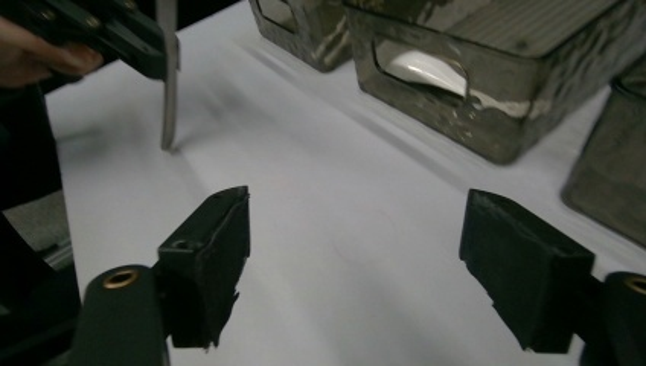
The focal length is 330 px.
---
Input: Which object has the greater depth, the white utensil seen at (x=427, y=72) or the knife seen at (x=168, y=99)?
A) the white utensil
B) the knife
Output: B
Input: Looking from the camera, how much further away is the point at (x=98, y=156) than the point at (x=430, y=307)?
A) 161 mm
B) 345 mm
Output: A
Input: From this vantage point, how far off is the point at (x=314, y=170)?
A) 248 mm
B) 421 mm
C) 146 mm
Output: A
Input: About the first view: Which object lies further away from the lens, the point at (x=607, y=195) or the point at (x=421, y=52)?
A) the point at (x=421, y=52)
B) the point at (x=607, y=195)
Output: A
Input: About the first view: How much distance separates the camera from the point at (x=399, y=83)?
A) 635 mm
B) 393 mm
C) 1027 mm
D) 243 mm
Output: D
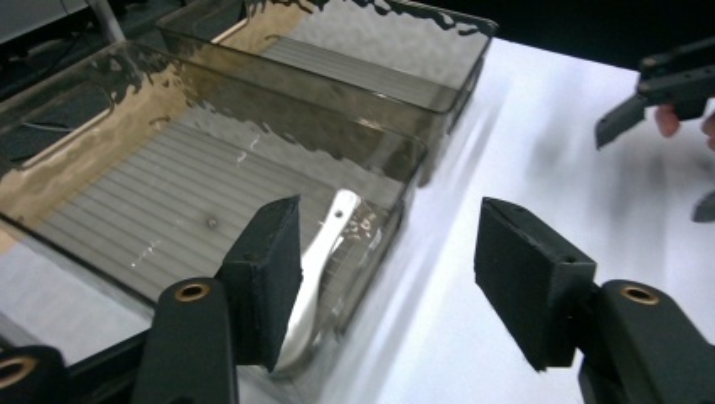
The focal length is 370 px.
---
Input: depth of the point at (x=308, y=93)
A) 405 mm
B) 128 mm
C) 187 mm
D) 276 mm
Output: D
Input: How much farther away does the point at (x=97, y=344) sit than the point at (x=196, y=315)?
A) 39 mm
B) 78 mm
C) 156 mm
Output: C
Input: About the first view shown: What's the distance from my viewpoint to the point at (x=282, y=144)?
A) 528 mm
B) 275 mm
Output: B
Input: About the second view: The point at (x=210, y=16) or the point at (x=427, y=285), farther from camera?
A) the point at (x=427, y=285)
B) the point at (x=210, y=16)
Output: B
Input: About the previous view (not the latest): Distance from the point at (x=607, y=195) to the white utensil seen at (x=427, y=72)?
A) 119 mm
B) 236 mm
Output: A
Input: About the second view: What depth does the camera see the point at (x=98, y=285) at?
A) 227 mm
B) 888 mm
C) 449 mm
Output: A
